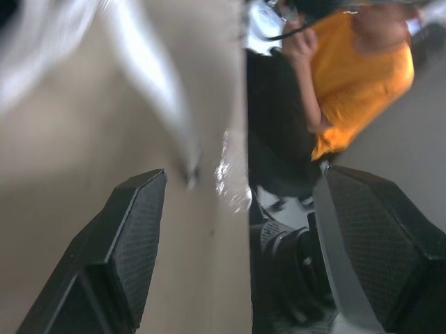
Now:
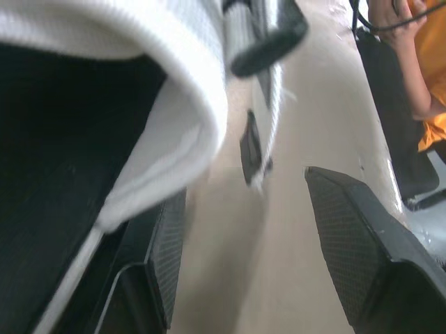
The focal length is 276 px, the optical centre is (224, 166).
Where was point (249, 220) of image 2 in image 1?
[91, 152]
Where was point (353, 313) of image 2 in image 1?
on the gripper
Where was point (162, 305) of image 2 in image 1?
on the gripper
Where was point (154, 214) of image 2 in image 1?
on the gripper
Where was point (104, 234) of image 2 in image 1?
out of view
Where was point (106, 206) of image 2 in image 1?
out of view
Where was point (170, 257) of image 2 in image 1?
on the gripper
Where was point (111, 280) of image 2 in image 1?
on the gripper
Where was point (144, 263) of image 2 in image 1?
on the gripper
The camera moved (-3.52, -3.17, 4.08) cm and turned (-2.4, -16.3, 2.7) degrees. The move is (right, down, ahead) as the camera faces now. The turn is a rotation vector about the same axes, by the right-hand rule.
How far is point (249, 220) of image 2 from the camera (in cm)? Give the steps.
In image 1: (91, 152)
Lens distortion: small
With the camera's turn undone = (91, 152) rotated by (2.4, 16.3, -2.7) degrees = (177, 146)
Parallax in y = 146 − 220 = -74 px
Pixels from centre = 146 − 166 = -20 px
Depth = (focal length × move down − pixels from centre × move ahead) / parallax = (276 × (-3.17) − (-20) × 4.08) / (-74) = (-874.92 − (-81.6)) / (-74) = -793.32 / (-74) = 10.7 cm
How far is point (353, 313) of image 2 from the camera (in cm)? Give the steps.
In image 1: it moves with the camera, so can't triangulate
Depth ≈ 6.8 cm
